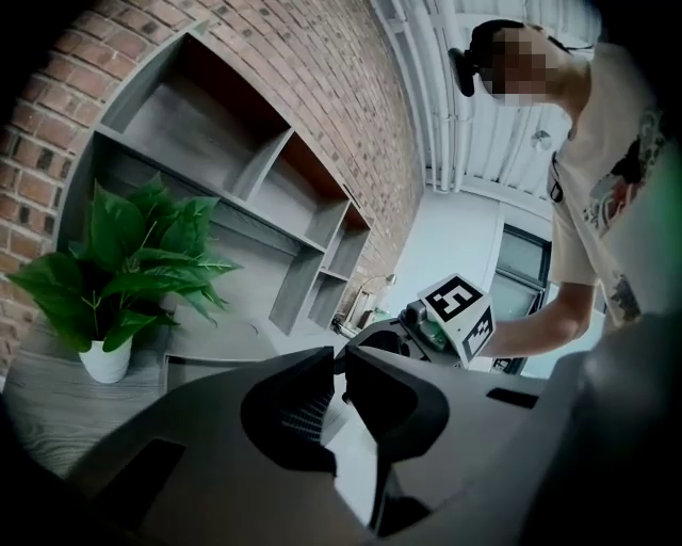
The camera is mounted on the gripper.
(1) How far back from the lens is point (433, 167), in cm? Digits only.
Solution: 149.4
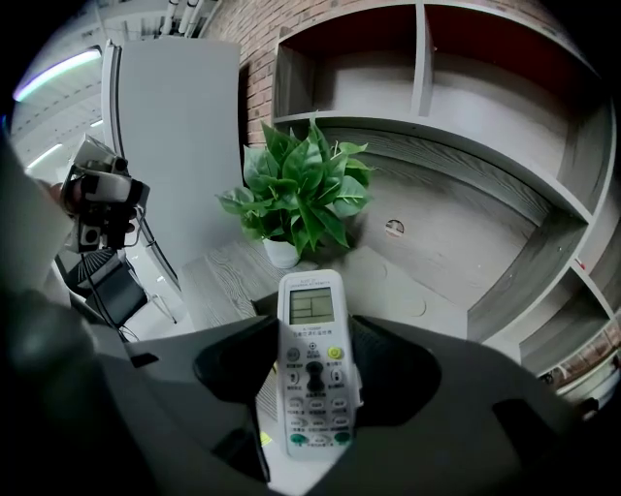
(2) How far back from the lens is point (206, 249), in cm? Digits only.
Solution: 69.2
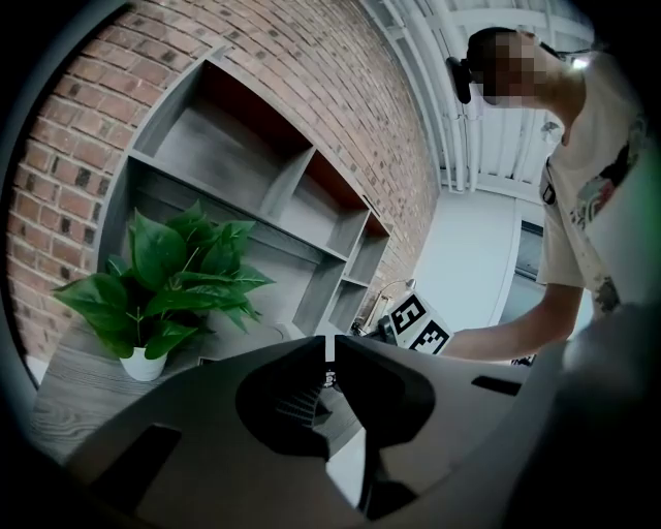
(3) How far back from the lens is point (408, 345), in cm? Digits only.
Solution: 17.1
